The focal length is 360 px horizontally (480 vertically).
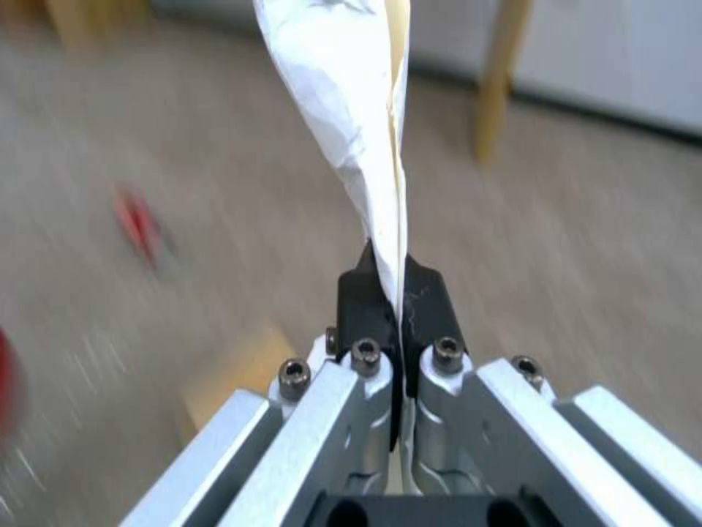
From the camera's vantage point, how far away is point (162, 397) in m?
0.510

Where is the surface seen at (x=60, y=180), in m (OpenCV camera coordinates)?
(-0.632, -0.134, 0.765)

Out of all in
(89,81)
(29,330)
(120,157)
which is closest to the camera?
(29,330)

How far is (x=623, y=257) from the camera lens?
0.828m

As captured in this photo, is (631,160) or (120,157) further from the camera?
(631,160)

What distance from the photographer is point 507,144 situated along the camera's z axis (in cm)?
110.4

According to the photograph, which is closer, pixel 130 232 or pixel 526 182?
pixel 130 232

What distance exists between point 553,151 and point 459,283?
0.641 metres

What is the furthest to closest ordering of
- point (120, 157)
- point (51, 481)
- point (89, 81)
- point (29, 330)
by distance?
point (89, 81) → point (120, 157) → point (29, 330) → point (51, 481)

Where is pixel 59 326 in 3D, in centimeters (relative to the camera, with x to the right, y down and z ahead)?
(-46.3, 7.6, 55.9)

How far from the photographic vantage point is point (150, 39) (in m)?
1.277

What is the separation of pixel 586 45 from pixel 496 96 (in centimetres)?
54.3

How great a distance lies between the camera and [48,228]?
0.682 m

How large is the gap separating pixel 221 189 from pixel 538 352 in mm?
700

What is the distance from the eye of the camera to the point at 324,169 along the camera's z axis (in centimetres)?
90.0

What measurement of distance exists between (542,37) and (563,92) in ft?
0.547

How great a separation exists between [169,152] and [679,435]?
109.9cm

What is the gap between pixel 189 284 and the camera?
63.9 cm

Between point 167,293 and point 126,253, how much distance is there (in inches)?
4.76

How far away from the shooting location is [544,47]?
122.3cm

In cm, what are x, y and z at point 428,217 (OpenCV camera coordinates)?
(17.8, -8.1, 83.7)

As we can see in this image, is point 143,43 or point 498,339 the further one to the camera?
point 143,43

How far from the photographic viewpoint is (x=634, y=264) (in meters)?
0.817
